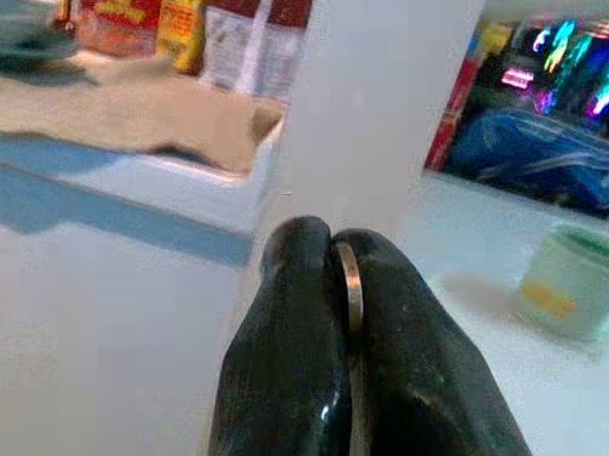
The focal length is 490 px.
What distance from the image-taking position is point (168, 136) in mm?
343

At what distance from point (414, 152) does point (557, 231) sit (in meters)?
0.24

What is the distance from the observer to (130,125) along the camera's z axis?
34.9 centimetres

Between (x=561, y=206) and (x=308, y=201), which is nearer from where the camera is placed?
(x=308, y=201)

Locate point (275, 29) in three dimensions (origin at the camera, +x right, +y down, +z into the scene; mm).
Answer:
(-37, -250, 607)

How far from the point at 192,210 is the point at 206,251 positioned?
3.9 cm

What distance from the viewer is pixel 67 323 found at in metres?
0.41

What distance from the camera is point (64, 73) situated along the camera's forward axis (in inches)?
16.43

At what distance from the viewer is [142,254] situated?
37.0 cm

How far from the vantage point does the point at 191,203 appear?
33.4 cm

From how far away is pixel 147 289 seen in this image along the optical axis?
15.11 inches

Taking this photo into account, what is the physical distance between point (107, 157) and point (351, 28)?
18.0cm

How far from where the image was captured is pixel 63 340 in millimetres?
420

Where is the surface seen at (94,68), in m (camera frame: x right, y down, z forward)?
(-0.207, -0.156, 0.467)

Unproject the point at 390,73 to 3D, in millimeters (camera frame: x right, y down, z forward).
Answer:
(49, -90, 284)

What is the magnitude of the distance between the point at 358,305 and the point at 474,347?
0.056 feet

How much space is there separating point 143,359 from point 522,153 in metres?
0.80

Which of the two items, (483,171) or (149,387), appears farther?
(483,171)

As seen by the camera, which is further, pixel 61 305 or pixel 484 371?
pixel 61 305

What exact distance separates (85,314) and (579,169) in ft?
2.91

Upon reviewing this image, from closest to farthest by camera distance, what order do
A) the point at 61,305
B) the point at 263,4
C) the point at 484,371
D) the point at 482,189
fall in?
the point at 484,371, the point at 61,305, the point at 263,4, the point at 482,189

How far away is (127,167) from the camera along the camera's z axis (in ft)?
1.07

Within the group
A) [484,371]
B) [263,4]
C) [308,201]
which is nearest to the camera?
[484,371]
